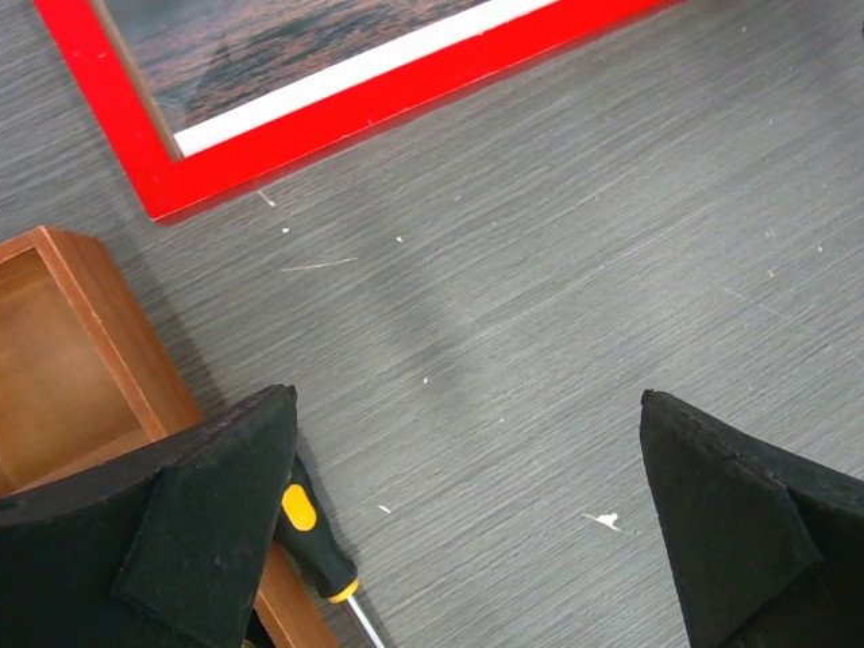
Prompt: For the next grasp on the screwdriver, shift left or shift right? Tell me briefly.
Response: Left, that's it.

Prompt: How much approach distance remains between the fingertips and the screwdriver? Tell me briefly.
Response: That'd be 1.9 centimetres.

